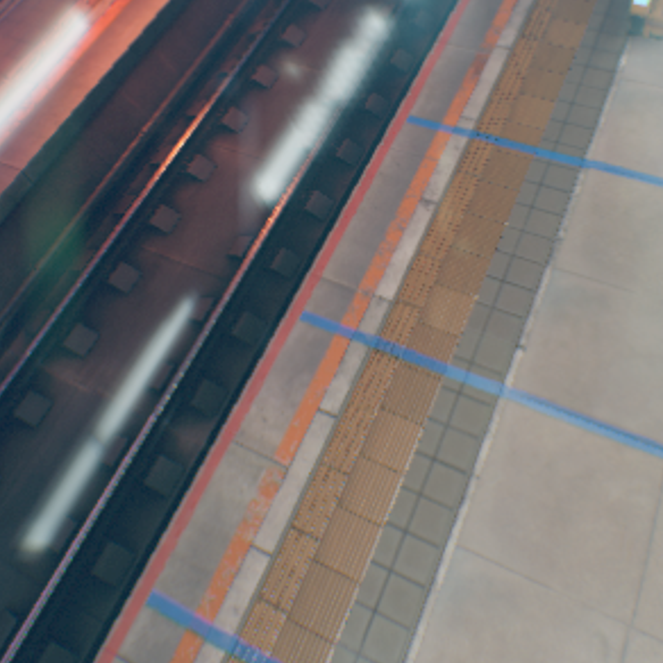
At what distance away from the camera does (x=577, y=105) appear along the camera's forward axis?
880cm

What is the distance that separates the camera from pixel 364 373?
783 cm

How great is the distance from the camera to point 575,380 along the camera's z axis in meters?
7.40

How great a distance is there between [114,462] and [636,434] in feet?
19.0

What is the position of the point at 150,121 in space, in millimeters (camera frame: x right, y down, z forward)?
(-2869, -3373, 11226)

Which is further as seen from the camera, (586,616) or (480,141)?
(480,141)

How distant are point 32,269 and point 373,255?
5.08m

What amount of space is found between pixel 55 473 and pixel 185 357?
1956 mm

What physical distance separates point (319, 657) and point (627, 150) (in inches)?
246

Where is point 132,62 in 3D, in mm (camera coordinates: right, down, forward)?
(-3115, -4228, 10872)

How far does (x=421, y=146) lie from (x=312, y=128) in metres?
2.61

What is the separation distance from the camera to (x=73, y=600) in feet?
28.6

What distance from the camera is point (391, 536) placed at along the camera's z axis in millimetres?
7168

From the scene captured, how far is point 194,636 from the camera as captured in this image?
7154 millimetres

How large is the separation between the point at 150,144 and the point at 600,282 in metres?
7.36

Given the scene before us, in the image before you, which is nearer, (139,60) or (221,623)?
(221,623)

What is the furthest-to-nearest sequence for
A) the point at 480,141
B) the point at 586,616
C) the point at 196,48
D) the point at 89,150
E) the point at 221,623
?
1. the point at 196,48
2. the point at 89,150
3. the point at 480,141
4. the point at 221,623
5. the point at 586,616

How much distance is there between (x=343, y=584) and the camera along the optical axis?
708cm

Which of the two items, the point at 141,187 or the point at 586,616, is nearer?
the point at 586,616

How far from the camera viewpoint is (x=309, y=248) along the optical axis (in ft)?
33.0

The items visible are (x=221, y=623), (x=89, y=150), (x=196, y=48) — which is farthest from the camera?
(x=196, y=48)

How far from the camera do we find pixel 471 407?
24.6ft

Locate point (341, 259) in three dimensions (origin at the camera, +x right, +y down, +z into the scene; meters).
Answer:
(0.13, -0.88, 8.47)
